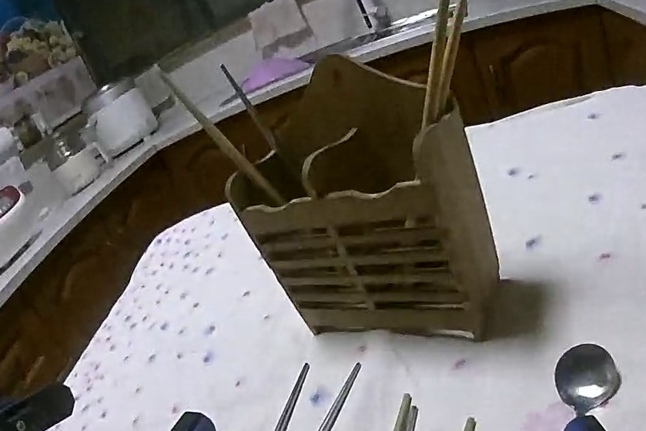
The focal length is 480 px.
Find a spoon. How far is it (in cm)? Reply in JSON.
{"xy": [587, 375], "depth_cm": 23.5}
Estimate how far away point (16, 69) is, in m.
1.464
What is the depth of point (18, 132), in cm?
142.7
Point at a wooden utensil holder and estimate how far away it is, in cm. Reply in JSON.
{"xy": [382, 240], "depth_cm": 27.6}
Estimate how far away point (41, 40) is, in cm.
158.8
